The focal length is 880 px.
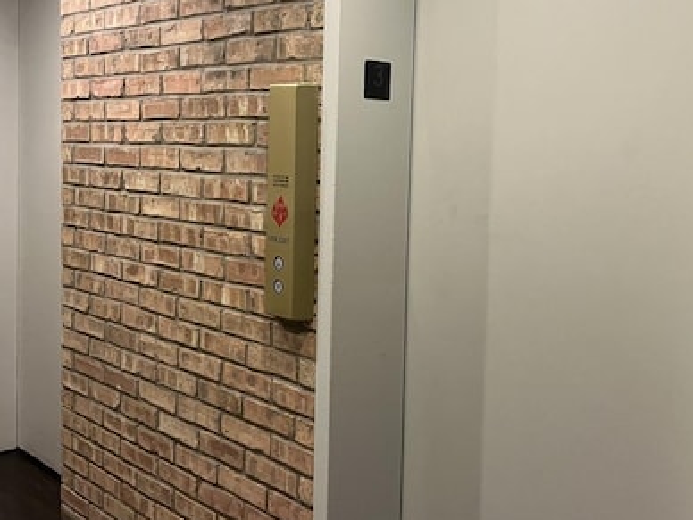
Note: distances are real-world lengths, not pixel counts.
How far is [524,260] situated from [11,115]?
2.71m

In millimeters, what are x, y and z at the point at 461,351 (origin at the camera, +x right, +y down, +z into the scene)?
(268, 211, 2086)

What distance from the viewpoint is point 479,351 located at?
6.72 ft

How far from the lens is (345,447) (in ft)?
6.91

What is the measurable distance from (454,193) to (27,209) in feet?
7.93

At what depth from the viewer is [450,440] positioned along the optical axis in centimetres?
214

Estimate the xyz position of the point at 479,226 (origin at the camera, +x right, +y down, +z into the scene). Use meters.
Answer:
(0.30, -0.08, 2.02)

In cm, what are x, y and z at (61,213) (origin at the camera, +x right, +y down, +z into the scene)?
(-106, -17, 323)

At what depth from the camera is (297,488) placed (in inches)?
86.5

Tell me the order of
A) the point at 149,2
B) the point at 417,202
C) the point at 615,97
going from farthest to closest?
the point at 149,2 > the point at 417,202 > the point at 615,97

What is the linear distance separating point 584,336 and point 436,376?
429mm

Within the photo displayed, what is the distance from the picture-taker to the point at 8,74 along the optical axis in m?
3.76

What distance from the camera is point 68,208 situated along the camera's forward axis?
306cm

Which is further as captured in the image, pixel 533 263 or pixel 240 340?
pixel 240 340

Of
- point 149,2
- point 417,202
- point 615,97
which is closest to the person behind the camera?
point 615,97

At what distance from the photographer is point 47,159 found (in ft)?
11.9

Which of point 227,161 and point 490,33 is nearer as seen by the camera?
point 490,33

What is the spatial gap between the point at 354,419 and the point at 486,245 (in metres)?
0.52

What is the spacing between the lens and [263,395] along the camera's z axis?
229 centimetres

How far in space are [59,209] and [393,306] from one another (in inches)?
75.1

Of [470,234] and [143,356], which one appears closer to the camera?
[470,234]

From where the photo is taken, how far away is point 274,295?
2.16 m

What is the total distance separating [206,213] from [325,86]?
24.0 inches
